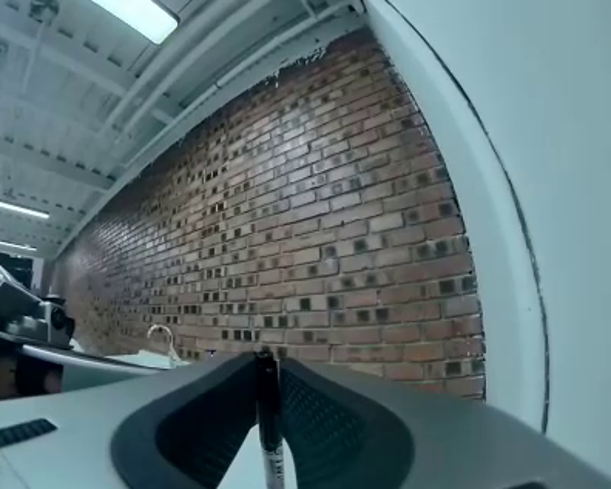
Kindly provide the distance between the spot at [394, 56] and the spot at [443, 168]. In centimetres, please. Around 56.0 cm
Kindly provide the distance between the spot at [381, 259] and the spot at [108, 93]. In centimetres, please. Around 261.1 cm
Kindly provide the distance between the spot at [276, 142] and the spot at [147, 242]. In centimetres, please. Around 127.2 cm
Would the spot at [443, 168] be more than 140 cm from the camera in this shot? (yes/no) No
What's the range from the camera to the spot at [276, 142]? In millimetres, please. Around 1120 mm
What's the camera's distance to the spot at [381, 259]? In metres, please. Around 0.777 m
